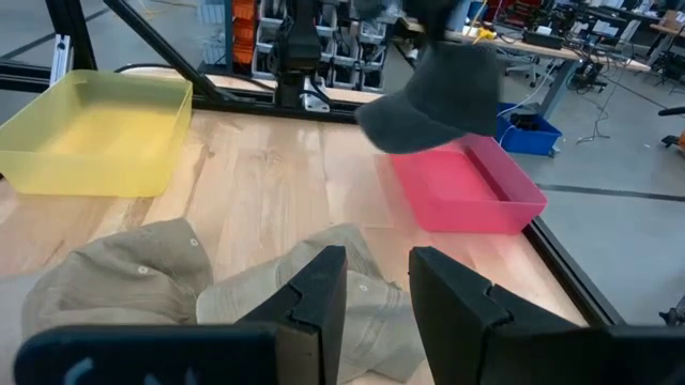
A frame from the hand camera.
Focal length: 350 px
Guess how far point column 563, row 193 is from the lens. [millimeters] around 2324 mm
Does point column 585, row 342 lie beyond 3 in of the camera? no
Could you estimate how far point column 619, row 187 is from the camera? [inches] around 99.5 in
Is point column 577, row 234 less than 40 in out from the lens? no
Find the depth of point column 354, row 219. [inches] around 19.5 in
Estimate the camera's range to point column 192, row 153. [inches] around 21.8 in
